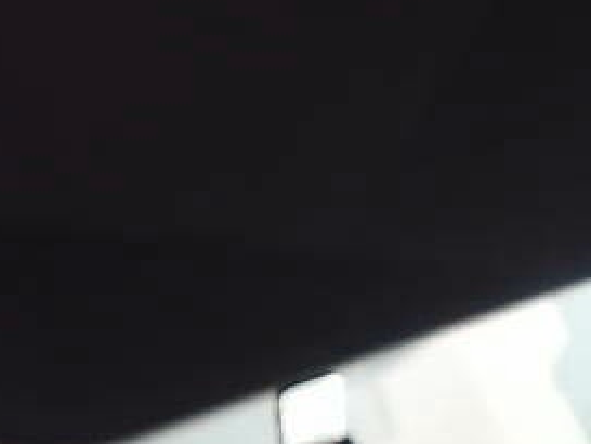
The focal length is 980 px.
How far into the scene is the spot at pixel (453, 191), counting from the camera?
8.9 cm
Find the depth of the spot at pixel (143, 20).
7.9 cm
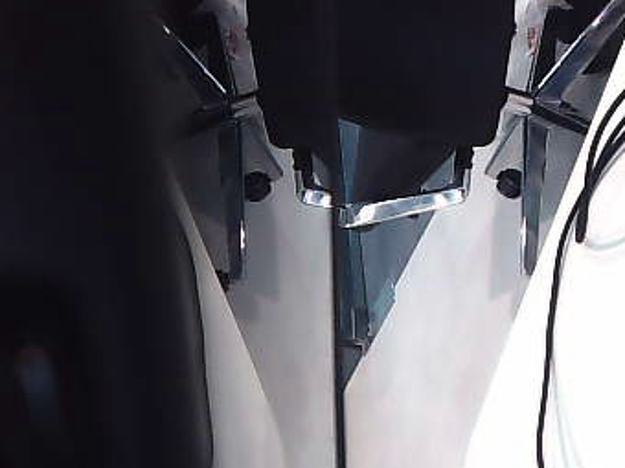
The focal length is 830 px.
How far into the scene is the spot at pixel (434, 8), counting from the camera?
151.5 cm
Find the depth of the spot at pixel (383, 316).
278.2 cm
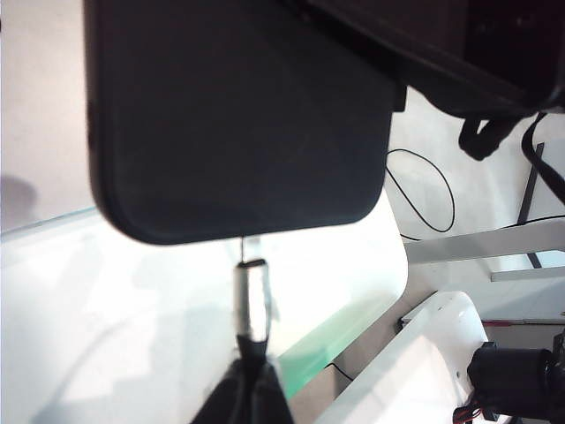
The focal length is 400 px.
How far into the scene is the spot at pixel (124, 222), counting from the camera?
7.8 cm
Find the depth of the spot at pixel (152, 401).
25.4 cm
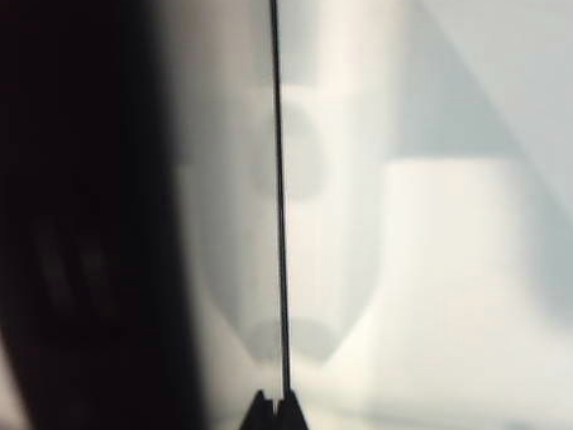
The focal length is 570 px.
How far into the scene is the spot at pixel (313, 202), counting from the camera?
15.1 cm
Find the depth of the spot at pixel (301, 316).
17.0 cm
